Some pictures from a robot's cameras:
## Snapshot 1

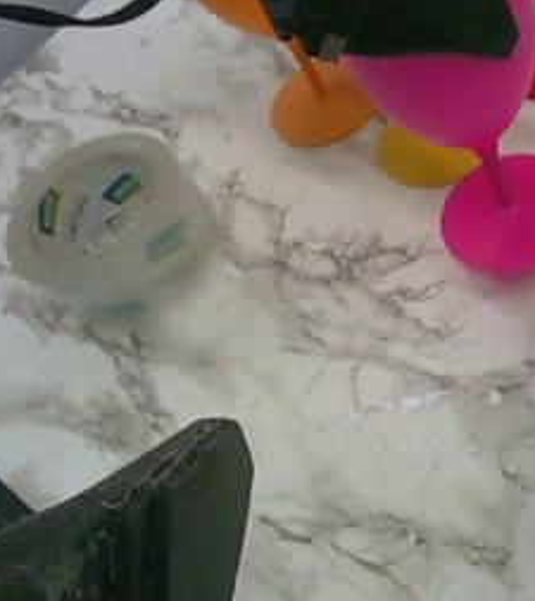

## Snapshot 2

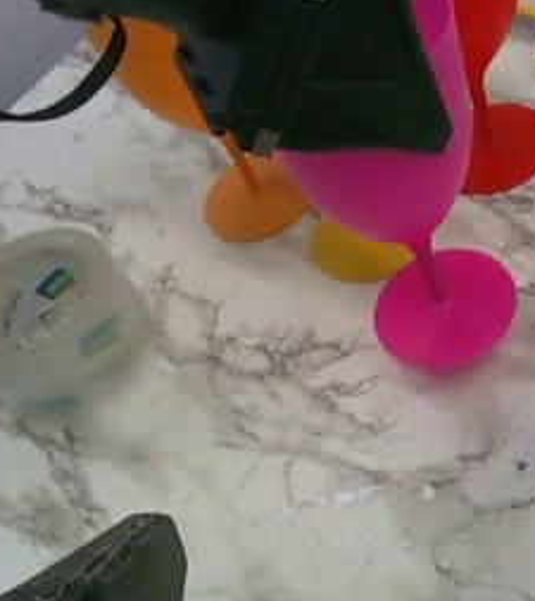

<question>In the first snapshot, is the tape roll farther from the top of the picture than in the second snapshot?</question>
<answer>No.</answer>
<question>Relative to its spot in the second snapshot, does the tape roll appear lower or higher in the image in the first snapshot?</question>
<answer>Higher.</answer>
